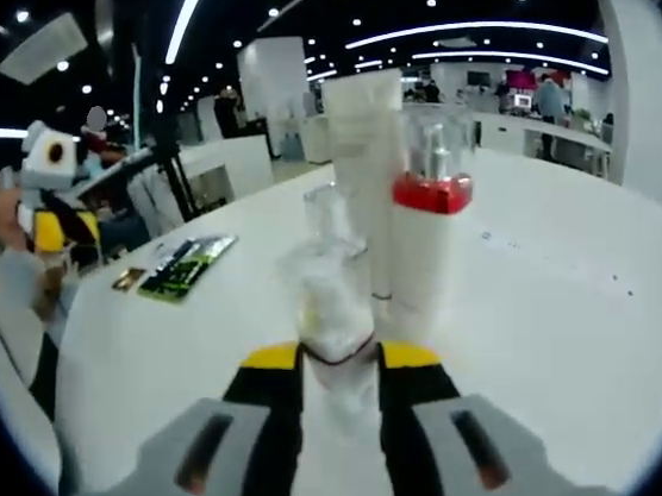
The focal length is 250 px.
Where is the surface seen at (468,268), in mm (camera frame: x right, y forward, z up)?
(154, 249, -25)

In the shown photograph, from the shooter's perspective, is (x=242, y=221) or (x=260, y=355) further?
(x=242, y=221)

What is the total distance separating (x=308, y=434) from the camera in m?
0.132

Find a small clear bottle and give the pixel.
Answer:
(330, 307)

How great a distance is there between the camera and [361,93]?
120 mm

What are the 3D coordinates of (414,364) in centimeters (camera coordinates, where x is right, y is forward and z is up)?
(3.3, 8.9, -4.8)

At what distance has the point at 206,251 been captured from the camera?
356 millimetres

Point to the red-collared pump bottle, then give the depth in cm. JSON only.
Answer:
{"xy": [428, 248], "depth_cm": 11.6}

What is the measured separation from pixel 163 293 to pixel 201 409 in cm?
28.8

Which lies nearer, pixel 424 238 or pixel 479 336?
pixel 424 238

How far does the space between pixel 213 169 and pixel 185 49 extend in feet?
10.658

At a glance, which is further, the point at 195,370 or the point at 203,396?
the point at 195,370

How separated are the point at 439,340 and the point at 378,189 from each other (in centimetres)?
13.6

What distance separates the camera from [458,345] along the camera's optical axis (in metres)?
0.175

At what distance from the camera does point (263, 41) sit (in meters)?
3.123

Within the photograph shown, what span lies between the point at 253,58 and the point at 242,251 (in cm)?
458.9

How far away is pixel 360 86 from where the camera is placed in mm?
118

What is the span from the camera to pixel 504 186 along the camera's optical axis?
16.10 inches

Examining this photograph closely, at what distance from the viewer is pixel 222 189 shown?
1936 millimetres

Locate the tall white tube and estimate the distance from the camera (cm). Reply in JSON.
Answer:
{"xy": [368, 165], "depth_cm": 13.6}
